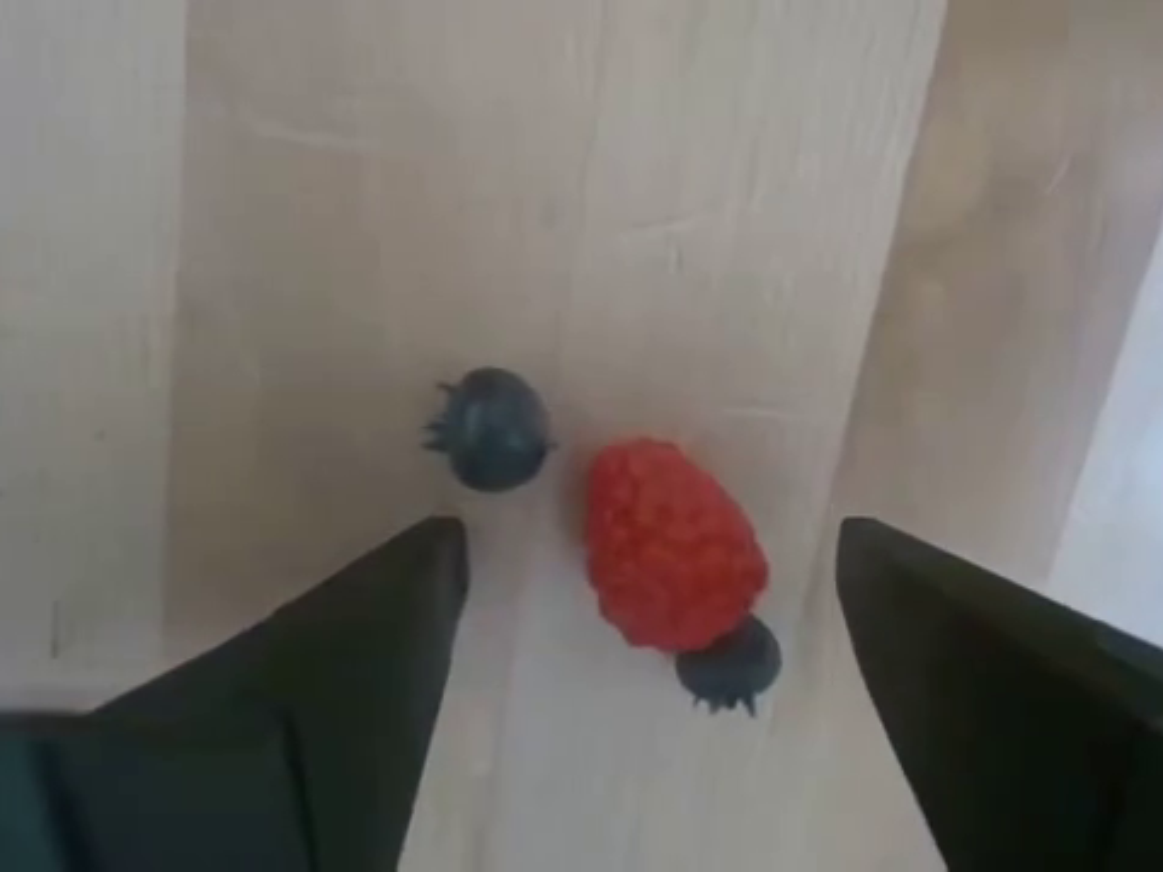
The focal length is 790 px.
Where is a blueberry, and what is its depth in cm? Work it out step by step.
Position in the image: (493, 425)
Edge pixels: (445, 386), (537, 472)
Size in pixels = sqrt((537 - 445)^2 + (472 - 386)^2) = 126 px
Real size: about 1.6 cm
Depth = focal length * real size / size in pixels = 790 * 1.6 / 126 = 10.0 cm
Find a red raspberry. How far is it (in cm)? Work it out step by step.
Position in the image: (674, 558)
Edge pixels: (587, 476), (736, 625)
Size in pixels = sqrt((736 - 587)^2 + (625 - 476)^2) = 211 px
Real size: about 2.7 cm
Depth = focal length * real size / size in pixels = 790 * 2.7 / 211 = 10.1 cm
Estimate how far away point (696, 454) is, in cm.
11.2
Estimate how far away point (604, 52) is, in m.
0.09
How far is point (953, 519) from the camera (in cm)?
12.8
